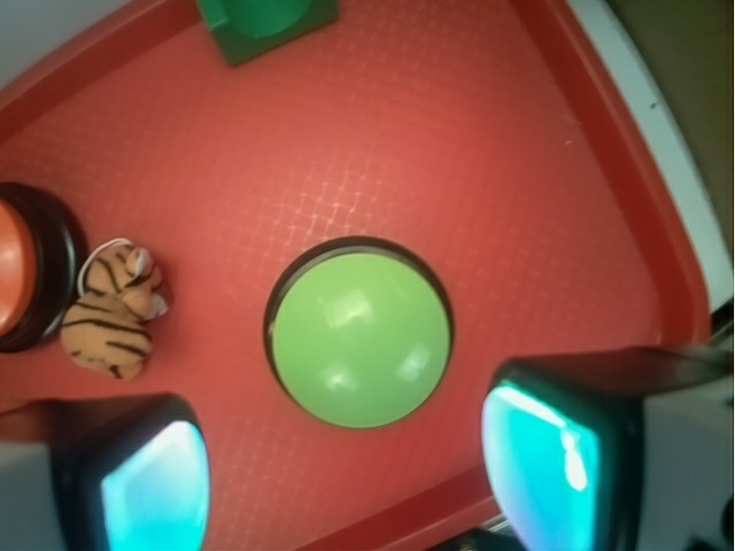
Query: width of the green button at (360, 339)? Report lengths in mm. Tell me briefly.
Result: Width-wise, the green button at (360, 339) comes in at 74 millimeters.
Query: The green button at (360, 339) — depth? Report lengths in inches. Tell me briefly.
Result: The green button at (360, 339) has a depth from the camera of 5.8 inches.
